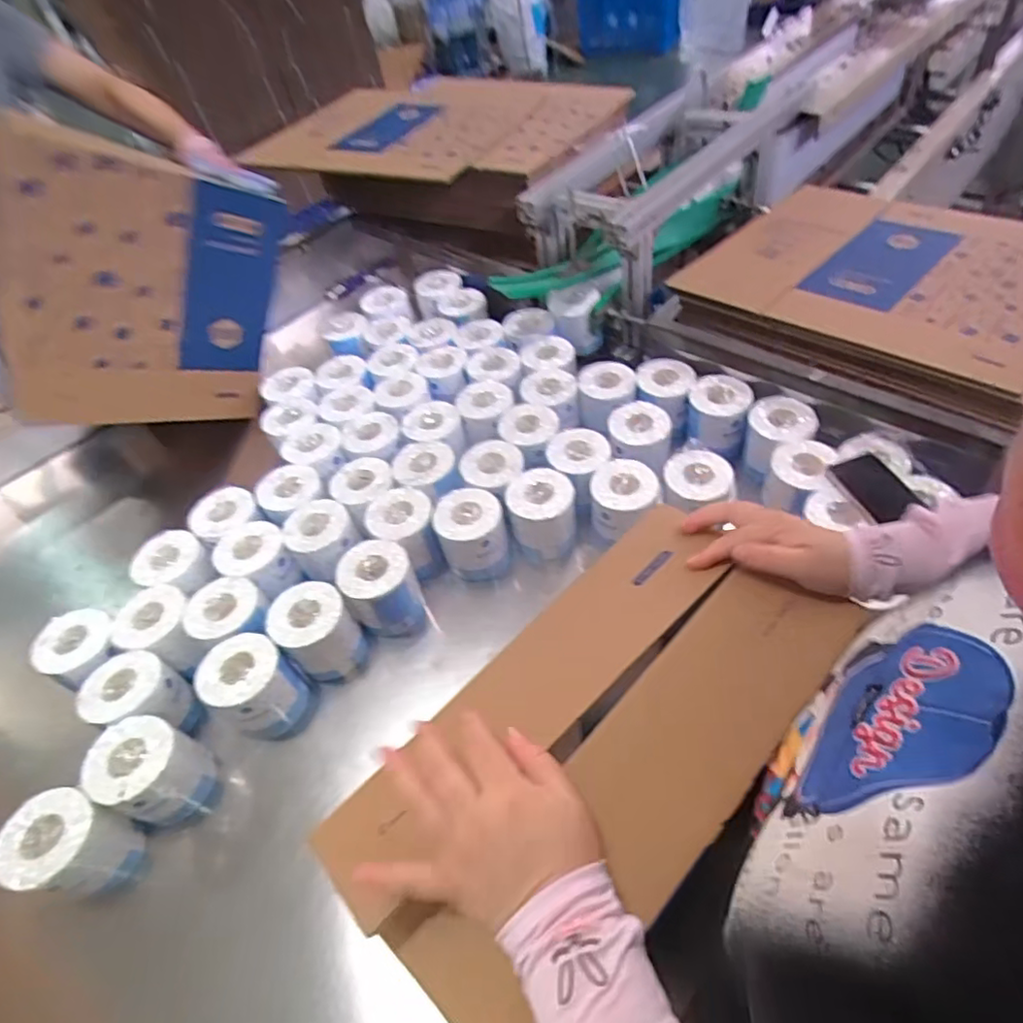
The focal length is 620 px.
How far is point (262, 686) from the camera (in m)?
0.77
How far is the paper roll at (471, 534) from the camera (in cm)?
94.5
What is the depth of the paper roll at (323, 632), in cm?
85.9
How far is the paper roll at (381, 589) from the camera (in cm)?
89.4
